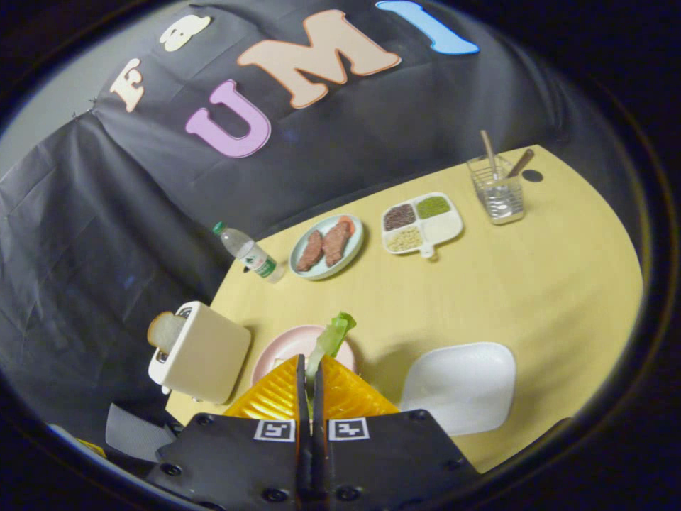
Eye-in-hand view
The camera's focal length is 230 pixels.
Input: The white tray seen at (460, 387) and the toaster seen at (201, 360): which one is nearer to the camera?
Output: the white tray
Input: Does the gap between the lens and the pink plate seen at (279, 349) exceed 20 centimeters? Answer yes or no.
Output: yes
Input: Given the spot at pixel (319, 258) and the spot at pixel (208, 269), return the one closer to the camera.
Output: the spot at pixel (319, 258)
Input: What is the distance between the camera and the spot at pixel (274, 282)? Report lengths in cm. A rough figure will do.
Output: 61 centimeters
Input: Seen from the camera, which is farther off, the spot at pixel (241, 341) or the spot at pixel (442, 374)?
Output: the spot at pixel (241, 341)
